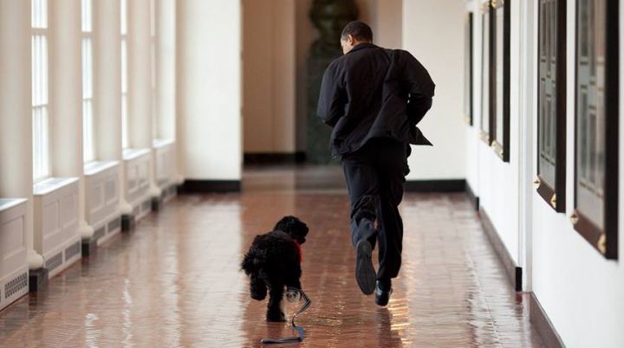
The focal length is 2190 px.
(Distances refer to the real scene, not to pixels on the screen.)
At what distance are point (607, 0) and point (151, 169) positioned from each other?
17.2m

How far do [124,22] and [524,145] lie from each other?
893 centimetres

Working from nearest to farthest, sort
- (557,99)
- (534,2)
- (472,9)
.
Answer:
(557,99) → (534,2) → (472,9)

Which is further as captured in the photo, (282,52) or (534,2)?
(282,52)

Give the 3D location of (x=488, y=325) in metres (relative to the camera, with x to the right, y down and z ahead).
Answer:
(1.04, 0.90, 12.91)

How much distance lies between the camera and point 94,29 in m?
20.0

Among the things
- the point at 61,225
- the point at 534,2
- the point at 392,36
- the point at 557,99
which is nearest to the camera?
the point at 557,99

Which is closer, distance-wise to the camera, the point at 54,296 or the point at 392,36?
the point at 54,296

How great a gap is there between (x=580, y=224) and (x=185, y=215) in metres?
14.6

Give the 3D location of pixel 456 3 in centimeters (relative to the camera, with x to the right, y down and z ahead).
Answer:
(184, -217, 2787)

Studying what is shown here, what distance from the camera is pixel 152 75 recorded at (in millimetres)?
25344

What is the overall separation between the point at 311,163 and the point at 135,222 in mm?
15154

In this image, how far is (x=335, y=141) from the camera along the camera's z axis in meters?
13.2

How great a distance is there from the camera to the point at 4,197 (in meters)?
14.9

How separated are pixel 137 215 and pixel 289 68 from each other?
50.4 ft

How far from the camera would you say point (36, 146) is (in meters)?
17.2

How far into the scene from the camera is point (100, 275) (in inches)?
651

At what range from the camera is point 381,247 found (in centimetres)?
1341

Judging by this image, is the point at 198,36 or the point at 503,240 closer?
the point at 503,240

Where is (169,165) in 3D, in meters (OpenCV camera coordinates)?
(-1.75, -0.10, 26.84)

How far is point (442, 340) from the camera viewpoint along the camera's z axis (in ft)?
39.9

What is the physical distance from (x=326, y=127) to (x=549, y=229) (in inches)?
992

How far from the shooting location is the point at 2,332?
500 inches
